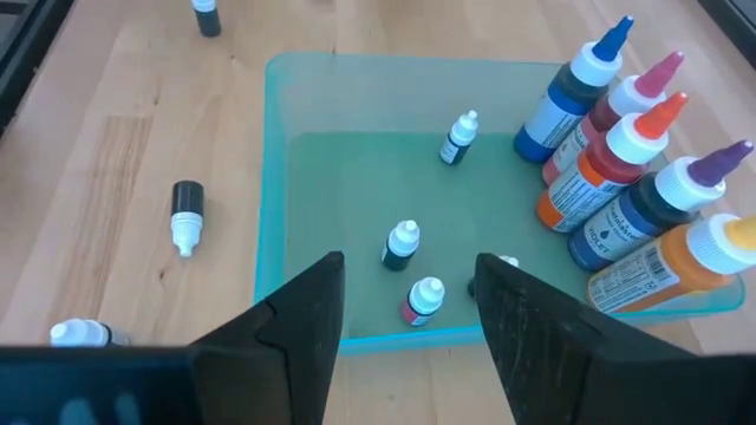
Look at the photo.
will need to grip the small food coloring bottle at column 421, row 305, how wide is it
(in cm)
Approx. 1.7 cm.

